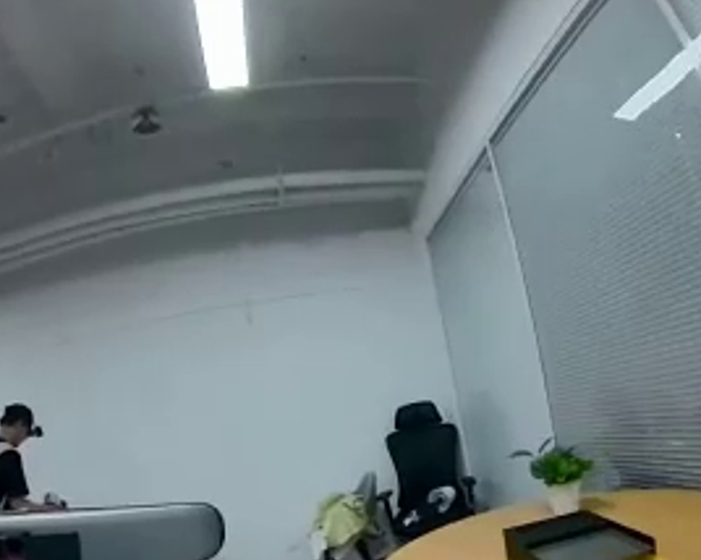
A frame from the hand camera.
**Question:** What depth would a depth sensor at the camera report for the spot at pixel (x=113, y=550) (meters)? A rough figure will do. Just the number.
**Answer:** 0.1

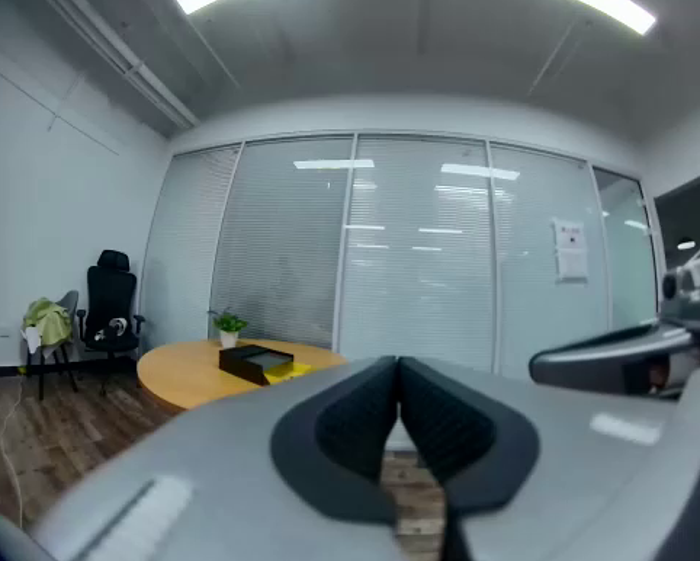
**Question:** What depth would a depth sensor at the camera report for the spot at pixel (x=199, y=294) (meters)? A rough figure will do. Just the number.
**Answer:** 1.8

